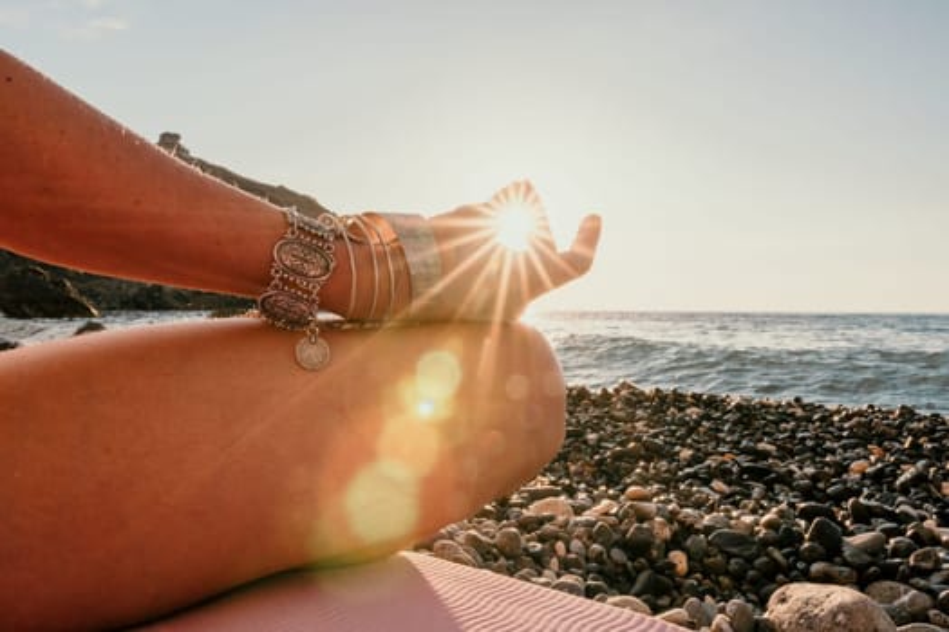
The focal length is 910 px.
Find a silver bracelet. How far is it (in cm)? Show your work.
Position in the image: (300, 282)
Edges: (297, 362), (304, 215)
Apparent size = sqrt((304 - 297)**2 + (362 - 215)**2) = 147 px
Physical size ~ 9.0 cm
Depth = focal length * physical size / apparent size = 910 * 9.0 / 147 = 55.7 cm
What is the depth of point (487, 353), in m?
0.615
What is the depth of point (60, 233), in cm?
50.7
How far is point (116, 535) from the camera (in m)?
0.484
